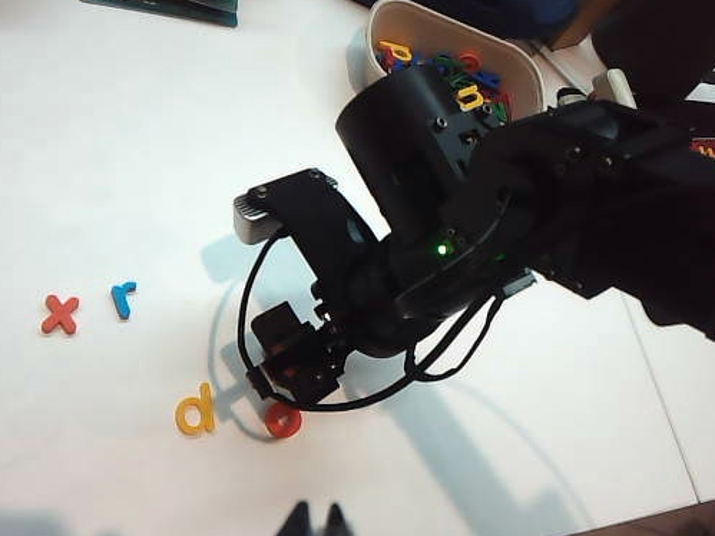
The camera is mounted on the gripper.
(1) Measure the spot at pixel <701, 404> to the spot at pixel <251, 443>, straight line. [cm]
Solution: 42 centimetres
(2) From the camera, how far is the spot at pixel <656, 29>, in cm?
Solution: 74 centimetres
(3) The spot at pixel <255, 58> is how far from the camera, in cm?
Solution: 58 centimetres
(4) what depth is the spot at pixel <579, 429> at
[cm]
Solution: 53 centimetres
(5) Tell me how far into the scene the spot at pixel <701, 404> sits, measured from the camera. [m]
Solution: 0.60 metres
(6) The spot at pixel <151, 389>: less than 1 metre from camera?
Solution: yes
